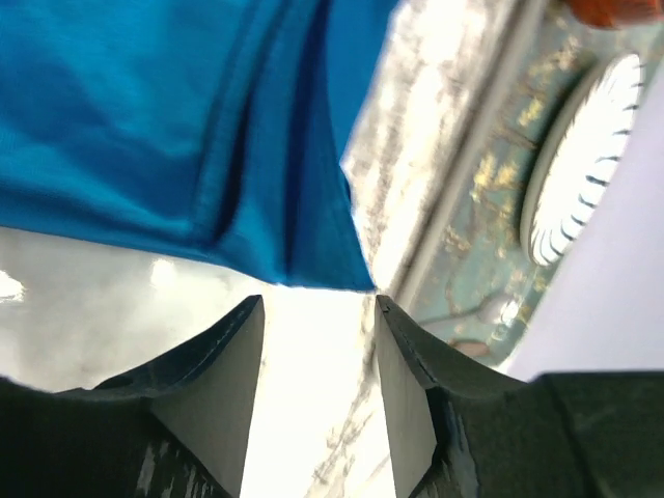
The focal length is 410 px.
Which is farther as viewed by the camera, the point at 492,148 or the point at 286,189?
the point at 492,148

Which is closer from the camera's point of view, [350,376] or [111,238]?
[111,238]

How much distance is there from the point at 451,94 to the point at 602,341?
46.4 cm

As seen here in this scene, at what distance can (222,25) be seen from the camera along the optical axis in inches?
5.21

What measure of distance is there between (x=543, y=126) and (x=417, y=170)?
0.14 metres

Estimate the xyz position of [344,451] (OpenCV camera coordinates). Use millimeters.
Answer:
(8, 166, 336)

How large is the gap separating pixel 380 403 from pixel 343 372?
0.08 m

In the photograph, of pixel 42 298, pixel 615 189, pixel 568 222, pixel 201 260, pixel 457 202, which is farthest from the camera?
pixel 615 189

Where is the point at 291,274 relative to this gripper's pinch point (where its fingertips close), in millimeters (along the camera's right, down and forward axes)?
(-14, -9, 35)

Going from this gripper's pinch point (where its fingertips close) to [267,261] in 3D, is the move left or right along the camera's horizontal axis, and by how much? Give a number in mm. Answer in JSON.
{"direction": "left", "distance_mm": 23}

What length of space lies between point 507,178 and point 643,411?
313 mm

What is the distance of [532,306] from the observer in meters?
0.50

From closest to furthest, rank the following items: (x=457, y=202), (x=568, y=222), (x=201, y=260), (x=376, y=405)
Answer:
(x=201, y=260) → (x=457, y=202) → (x=376, y=405) → (x=568, y=222)

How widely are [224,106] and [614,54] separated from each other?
15.25 inches

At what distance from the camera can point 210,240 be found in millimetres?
160

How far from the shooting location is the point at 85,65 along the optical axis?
0.369ft

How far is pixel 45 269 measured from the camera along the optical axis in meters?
0.13

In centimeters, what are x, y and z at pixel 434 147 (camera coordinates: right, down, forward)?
(6.1, -6.3, 24.8)

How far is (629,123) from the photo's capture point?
420mm

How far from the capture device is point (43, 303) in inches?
5.25

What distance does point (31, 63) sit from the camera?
0.10 metres

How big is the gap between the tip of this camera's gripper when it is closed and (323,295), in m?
0.08

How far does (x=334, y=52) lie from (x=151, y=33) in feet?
0.24

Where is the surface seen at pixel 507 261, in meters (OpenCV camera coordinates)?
(0.167, 0.010, 0.391)

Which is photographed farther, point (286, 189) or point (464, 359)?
point (286, 189)

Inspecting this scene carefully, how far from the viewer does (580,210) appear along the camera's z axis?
1.475 feet

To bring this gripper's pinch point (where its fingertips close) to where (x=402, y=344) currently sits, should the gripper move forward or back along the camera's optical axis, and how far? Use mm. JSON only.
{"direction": "back", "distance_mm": 53}
